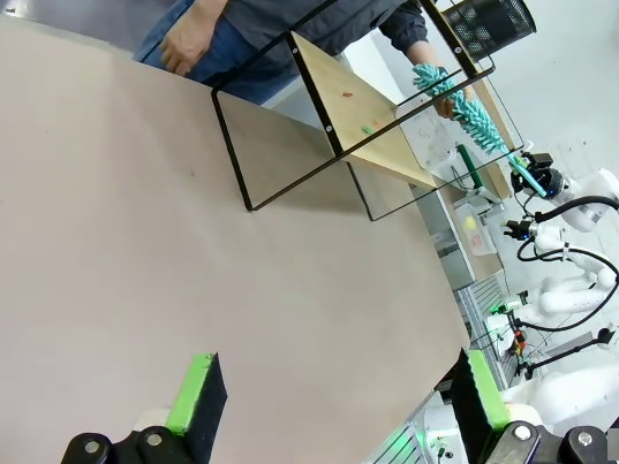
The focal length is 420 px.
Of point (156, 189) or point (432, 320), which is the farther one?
point (432, 320)

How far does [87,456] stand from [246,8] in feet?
2.356

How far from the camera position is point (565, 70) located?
7.961 feet

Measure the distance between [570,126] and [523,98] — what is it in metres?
0.386

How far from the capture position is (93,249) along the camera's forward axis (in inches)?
14.30

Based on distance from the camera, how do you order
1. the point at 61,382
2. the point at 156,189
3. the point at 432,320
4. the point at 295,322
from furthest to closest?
the point at 432,320 > the point at 295,322 > the point at 156,189 > the point at 61,382

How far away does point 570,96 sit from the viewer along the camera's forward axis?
2406 mm

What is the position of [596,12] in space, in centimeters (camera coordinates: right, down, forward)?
(194.9, -156.0, 209.6)

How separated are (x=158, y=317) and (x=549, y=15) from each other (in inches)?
114.40

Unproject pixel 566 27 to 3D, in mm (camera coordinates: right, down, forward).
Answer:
(1719, -1425, 2209)

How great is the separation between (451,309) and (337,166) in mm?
578

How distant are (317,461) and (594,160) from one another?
8.932 ft

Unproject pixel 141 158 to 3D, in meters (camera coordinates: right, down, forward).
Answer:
(-0.202, -0.090, 0.469)

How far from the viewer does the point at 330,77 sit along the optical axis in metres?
0.569

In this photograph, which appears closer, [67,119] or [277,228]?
[67,119]

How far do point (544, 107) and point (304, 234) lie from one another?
2594mm

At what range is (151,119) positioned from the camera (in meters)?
0.514

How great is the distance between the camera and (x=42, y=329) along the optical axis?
28.5cm

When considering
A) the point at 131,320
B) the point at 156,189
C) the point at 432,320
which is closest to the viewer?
the point at 131,320

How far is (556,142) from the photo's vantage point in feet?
8.034

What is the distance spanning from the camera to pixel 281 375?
1.605 ft

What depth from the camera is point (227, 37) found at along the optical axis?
2.228 ft

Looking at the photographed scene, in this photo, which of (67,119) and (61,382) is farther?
(67,119)
